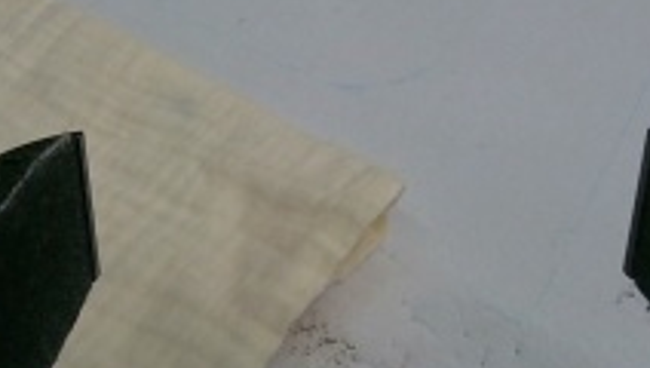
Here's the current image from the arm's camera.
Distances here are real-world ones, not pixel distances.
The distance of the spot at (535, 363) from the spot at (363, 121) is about 0.097 meters.
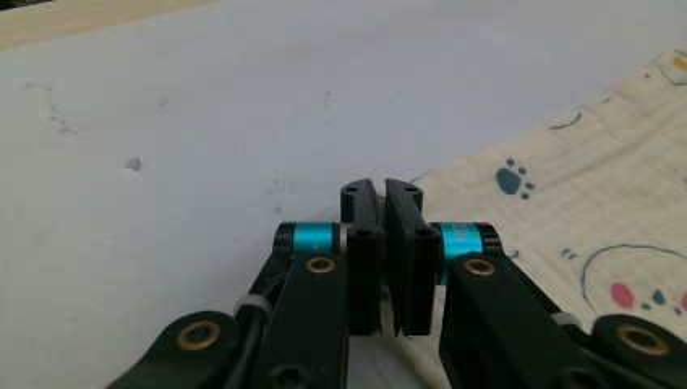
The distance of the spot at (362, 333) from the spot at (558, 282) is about 0.079 meters.
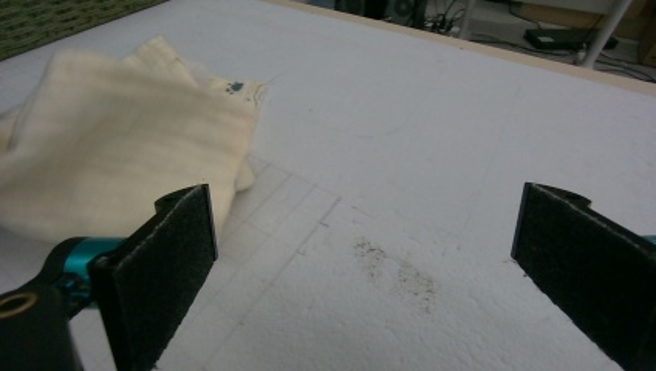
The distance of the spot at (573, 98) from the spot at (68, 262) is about 0.373 meters.
